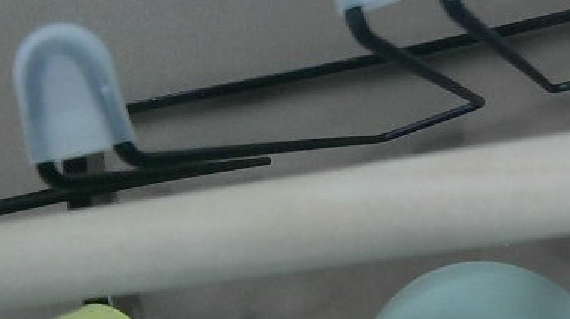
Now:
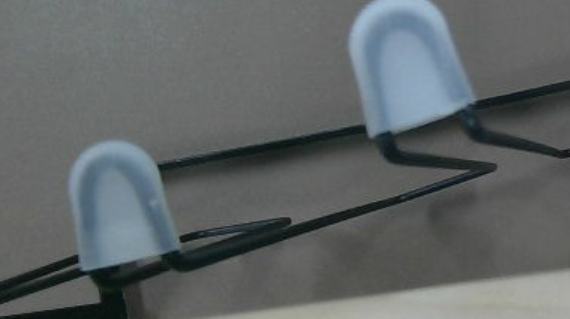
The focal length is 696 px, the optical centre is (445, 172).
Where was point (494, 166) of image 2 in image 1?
[481, 101]
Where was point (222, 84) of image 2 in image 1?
[200, 22]
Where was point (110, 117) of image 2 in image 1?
hidden
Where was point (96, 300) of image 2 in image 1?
hidden
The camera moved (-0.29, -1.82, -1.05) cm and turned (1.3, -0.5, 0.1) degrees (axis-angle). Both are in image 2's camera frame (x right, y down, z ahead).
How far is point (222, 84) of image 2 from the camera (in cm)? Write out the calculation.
In image 1: (200, 22)
Lens distortion: small
Without the rotation = (200, 22) rotated by (-1.3, 0.5, -0.1) degrees = (208, 39)
Disparity in y = 39 - 84 = -45 px
Pixels from centre = 39 - 172 = -133 px
Depth = (focal length × move down - pixels from centre × move ahead) / disparity = (696 × (-1.82) - (-133) × (-1.05)) / (-45) = (-1266.72 - 139.65) / (-45) = -1406.37 / (-45) = 31.3 cm
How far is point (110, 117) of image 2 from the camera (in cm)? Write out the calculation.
In image 1: hidden, so can't triangulate
Depth ≈ 31.9 cm
